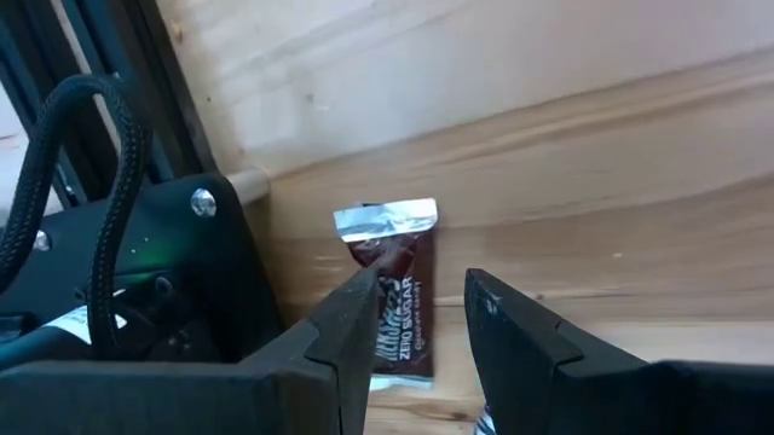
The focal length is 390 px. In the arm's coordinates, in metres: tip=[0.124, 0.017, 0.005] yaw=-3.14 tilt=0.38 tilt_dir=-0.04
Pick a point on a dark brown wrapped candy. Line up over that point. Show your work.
Dark brown wrapped candy: pixel (394, 290)
Where the gripper would land: (445, 258)
Error right in the picture ~ -0.013 m
Error up in the picture ~ -0.009 m
Picture right, in the arm's axes = (cos(yaw), sin(yaw)) = (cos(-3.14), sin(-3.14)) = (-1.000, -0.002)
Picture up, in the arm's axes = (-sin(yaw), cos(yaw)) = (0.002, -1.000)
Move = error right * picture right + error up * picture up = -0.013 * (-1.000, -0.002) + (-0.009) * (0.002, -1.000) = (0.013, 0.009) m
Target = tip + move = (0.124, 0.017) + (0.013, 0.009) = (0.137, 0.026) m
Length of the move = sqrt(0.013**2 + 0.009**2) = 0.016 m
Already lined up (within 0.02 m)? 0.016 < 0.02, so yes
